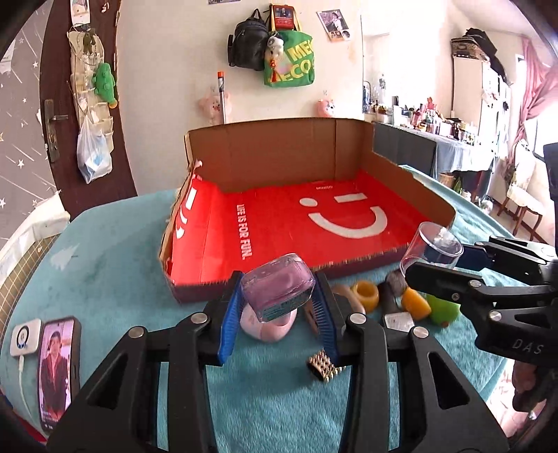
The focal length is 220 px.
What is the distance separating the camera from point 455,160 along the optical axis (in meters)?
1.055

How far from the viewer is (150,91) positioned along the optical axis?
1015mm

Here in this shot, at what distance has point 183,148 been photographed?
1293 millimetres

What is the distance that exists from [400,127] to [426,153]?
35.9 cm

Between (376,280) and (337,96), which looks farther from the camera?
(337,96)

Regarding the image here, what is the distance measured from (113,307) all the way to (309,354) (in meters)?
0.228

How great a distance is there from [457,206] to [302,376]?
1.594ft

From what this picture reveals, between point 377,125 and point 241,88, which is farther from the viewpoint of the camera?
point 377,125

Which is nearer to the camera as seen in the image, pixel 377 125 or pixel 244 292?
pixel 244 292

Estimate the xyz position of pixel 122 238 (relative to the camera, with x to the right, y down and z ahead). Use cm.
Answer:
(-26.9, 2.8, 30.5)

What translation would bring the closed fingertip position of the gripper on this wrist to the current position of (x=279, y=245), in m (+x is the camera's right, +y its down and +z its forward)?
(0.004, -0.005, 0.150)

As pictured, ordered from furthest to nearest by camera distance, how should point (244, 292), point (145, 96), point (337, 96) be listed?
point (337, 96)
point (145, 96)
point (244, 292)

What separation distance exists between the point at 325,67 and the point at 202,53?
0.848 meters

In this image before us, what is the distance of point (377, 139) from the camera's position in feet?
4.810

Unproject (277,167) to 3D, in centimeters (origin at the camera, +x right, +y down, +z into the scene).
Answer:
(0.2, -10.8, 41.5)

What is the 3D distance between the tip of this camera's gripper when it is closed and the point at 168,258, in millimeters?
110

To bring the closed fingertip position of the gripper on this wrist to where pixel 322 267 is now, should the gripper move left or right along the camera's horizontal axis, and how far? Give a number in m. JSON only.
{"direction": "right", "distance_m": 0.043}

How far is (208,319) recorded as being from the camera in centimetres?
7.7

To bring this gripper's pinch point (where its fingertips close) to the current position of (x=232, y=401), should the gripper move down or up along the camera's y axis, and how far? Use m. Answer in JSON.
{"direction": "down", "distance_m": 0.106}

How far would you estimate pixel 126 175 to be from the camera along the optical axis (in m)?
1.171

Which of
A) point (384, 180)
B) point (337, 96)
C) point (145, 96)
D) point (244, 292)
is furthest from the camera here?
point (337, 96)

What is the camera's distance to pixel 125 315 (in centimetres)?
18.2

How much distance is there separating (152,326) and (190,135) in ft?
1.043

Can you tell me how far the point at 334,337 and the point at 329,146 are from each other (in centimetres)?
40.2

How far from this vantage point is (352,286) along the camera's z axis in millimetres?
204

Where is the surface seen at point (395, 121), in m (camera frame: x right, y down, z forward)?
(0.944, -0.811, 1.392)

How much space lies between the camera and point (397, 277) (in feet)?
0.659
